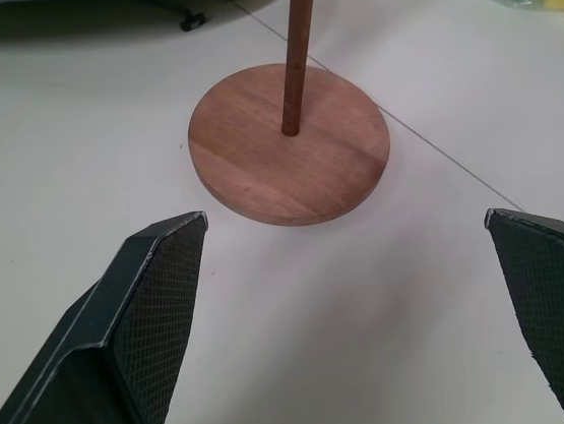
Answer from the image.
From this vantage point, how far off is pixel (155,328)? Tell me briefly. Pixel (155,328) lies at roughly 7.1 centimeters from the camera.
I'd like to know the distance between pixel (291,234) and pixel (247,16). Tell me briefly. The distance from pixel (291,234) to pixel (247,16) is 21.2 centimeters.
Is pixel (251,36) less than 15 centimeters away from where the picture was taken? No.
